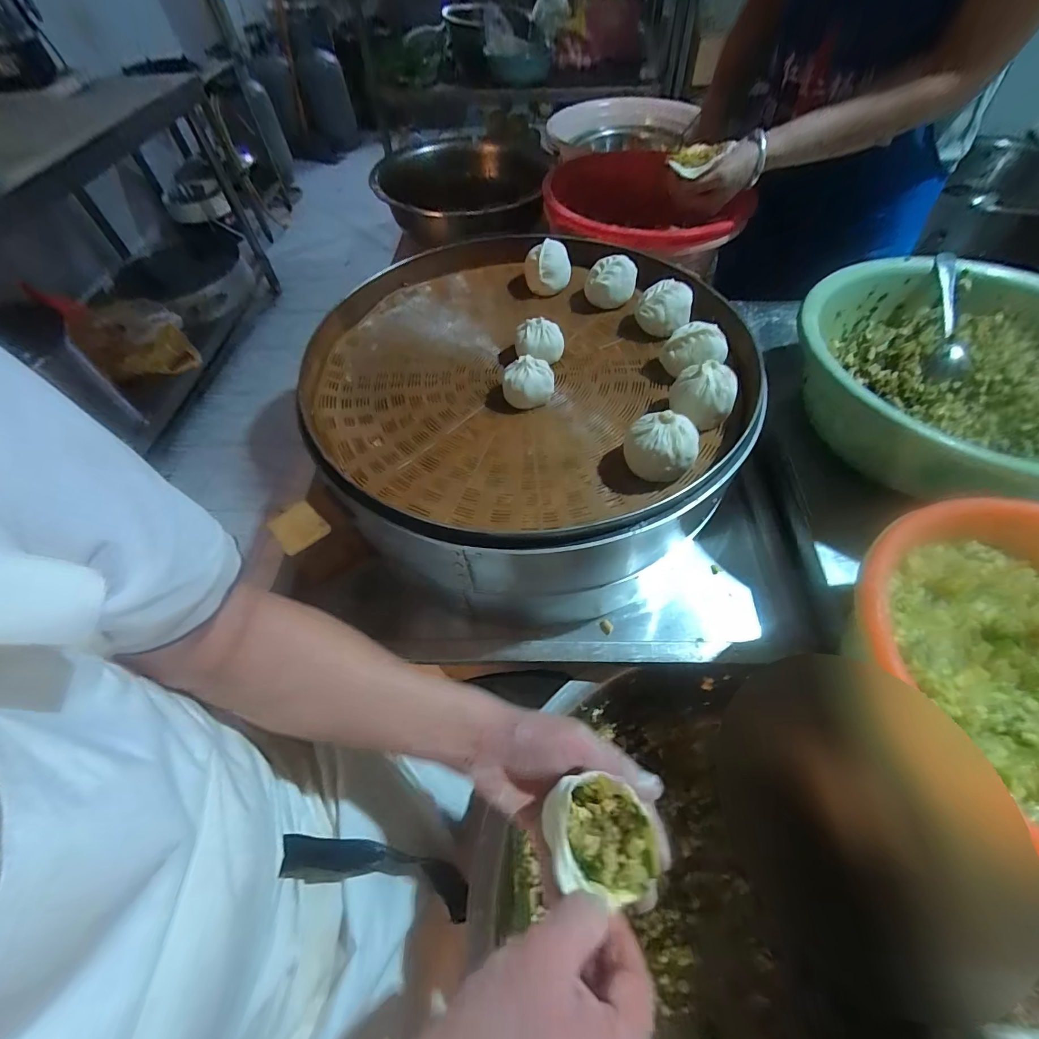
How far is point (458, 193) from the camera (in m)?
0.821
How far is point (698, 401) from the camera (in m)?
0.420
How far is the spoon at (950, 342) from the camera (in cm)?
54.0
